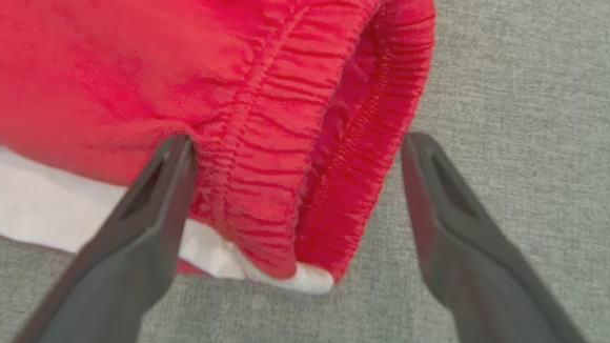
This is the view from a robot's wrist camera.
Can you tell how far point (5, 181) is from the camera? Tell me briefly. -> Maybe 137 mm.
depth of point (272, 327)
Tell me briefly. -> Around 151 mm.
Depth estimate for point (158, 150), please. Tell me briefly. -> 99 mm, roughly.
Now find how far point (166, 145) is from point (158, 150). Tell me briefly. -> Approximately 2 mm.
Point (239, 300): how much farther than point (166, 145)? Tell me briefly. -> Looks like 51 mm.
